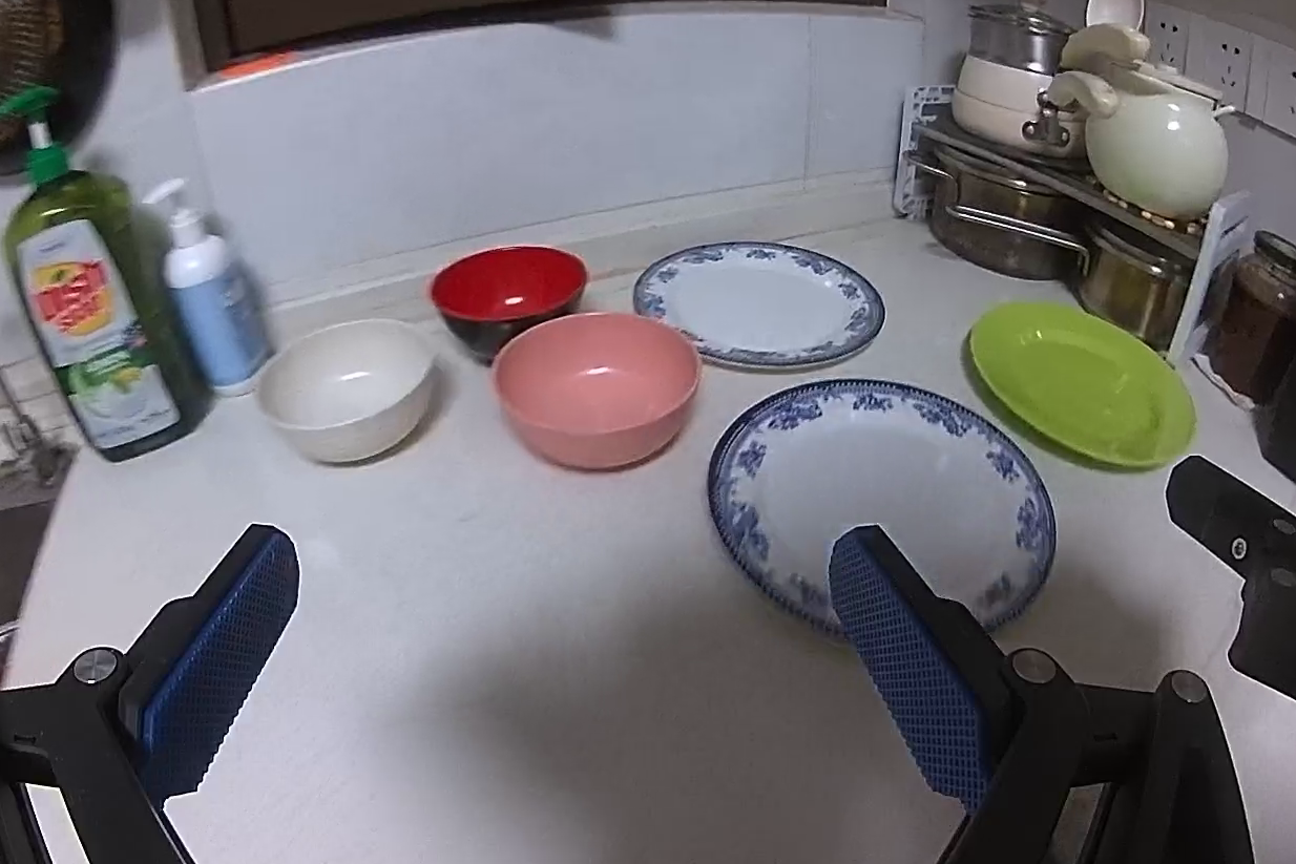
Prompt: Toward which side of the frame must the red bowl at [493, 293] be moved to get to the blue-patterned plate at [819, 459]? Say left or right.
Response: right

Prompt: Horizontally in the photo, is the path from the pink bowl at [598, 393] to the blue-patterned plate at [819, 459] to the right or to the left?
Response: right

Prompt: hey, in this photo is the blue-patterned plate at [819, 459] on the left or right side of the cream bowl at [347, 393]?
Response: right

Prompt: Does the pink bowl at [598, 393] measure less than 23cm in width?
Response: yes

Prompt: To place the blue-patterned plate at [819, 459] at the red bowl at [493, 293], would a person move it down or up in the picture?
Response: up

